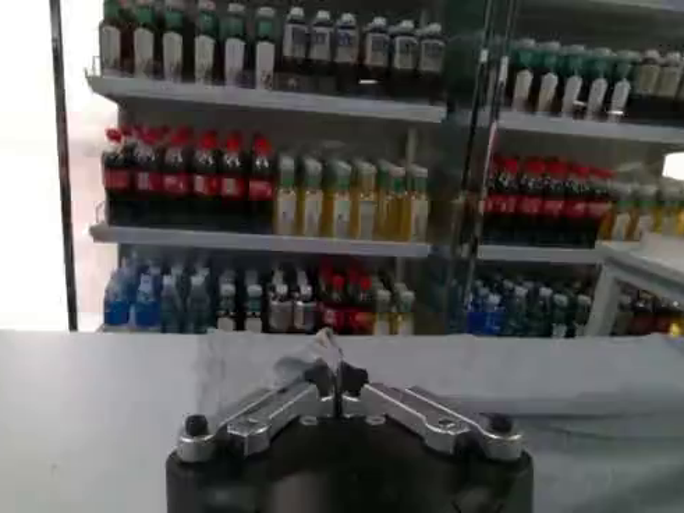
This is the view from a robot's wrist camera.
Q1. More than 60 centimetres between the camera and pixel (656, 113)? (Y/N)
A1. Y

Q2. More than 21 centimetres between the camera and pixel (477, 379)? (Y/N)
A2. Y

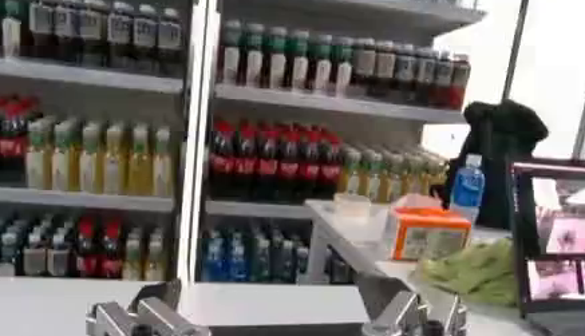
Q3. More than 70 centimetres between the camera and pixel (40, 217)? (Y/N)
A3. Y

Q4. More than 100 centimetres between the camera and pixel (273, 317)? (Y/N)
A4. N

